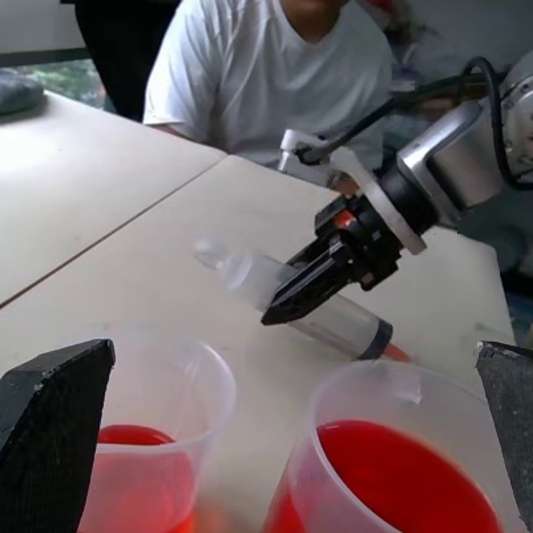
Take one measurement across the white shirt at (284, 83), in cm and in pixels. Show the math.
Real span ≈ 46.6 cm
Edges: (150, 81), (389, 85)
Span in pixels = √((389 - 150)² + (85 - 81)²) = 239 px
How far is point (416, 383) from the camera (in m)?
0.230
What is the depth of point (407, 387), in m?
0.230
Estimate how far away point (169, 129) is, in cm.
95.0
